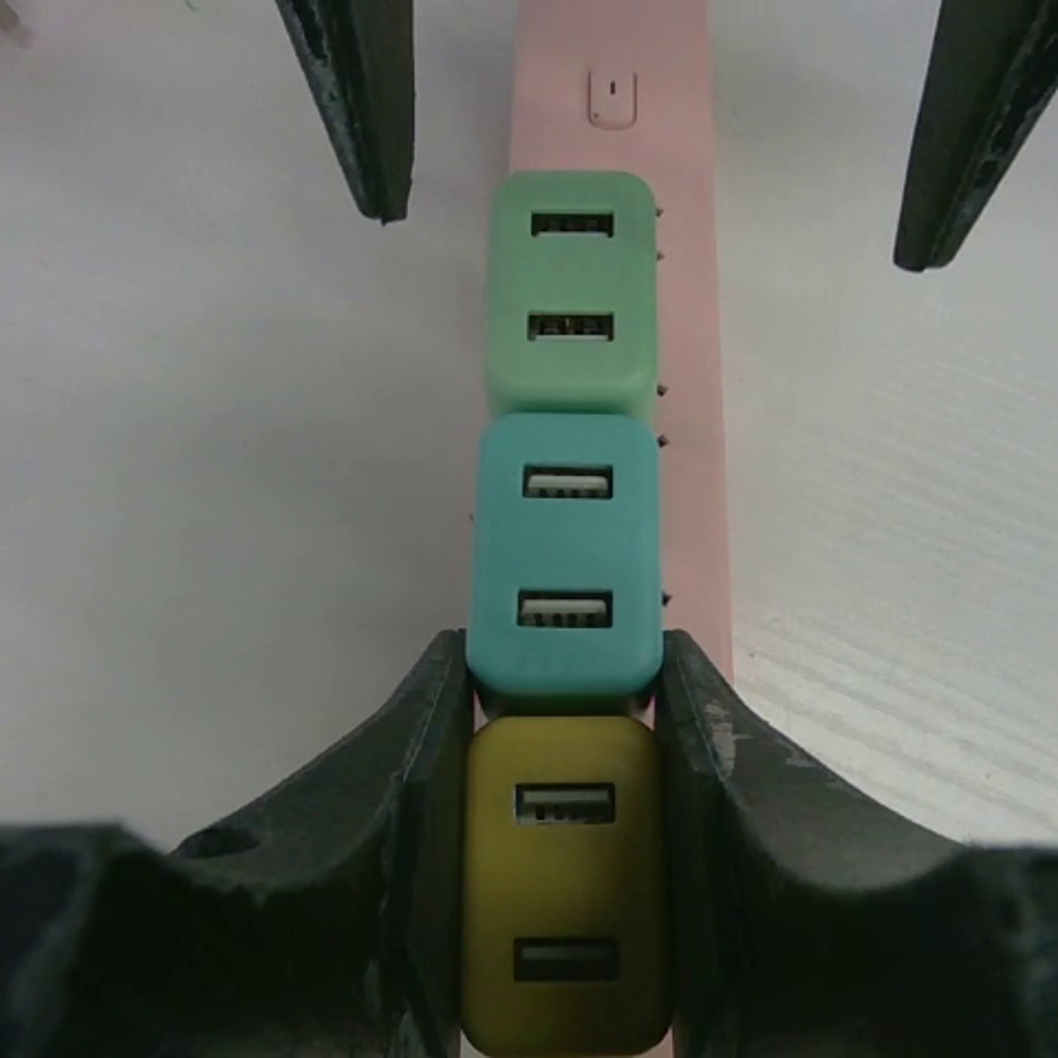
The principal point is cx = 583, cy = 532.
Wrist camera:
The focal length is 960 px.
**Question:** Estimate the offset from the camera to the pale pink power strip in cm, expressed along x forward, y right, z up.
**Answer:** (18.2, 2.2, 0.5)

